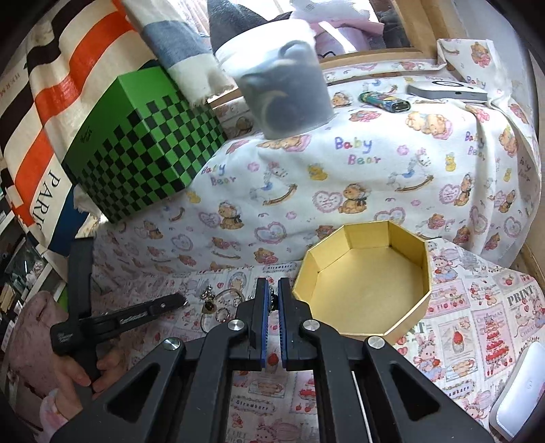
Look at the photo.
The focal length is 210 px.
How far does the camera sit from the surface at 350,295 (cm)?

18.4

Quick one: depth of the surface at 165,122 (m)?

0.158

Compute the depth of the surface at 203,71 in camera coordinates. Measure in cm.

16.1

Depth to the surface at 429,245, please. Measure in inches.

7.5

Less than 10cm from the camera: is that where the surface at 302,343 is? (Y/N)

Y.

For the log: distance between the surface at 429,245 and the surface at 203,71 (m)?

0.311

